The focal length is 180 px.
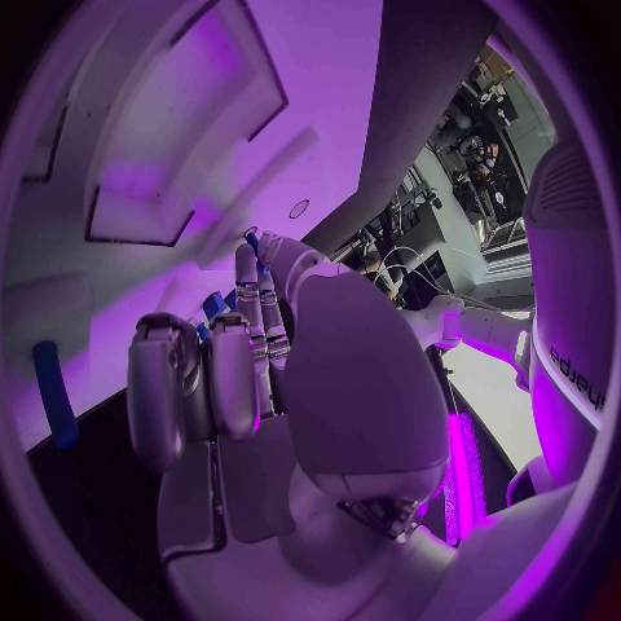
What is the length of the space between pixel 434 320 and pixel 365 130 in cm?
41.9

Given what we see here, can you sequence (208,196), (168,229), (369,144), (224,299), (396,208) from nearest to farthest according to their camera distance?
(168,229)
(208,196)
(369,144)
(224,299)
(396,208)

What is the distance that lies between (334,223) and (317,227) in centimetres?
6.2

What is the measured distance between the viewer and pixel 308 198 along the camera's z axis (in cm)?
15.0

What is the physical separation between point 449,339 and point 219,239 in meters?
0.541

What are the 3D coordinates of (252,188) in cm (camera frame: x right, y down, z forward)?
(-3.2, -6.0, 9.4)

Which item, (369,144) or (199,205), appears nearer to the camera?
(199,205)

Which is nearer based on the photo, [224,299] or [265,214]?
[265,214]

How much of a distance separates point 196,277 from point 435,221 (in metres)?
1.649

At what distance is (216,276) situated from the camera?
15.1 cm

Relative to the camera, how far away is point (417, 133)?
16.6cm

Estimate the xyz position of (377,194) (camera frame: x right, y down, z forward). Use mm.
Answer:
(154, -199, 327)

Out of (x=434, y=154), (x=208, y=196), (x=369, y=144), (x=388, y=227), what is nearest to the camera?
(x=208, y=196)

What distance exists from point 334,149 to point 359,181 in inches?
4.58

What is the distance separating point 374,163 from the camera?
186 millimetres

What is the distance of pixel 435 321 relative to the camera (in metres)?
0.381

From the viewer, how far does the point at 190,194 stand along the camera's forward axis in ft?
0.174

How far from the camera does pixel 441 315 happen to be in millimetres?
379

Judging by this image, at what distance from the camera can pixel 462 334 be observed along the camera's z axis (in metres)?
0.358

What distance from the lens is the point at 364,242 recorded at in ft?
4.520

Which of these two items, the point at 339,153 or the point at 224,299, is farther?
the point at 224,299

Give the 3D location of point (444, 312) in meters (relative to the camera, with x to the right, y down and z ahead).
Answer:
(0.368, 0.005, 0.376)

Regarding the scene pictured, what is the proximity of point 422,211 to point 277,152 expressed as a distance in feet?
5.212
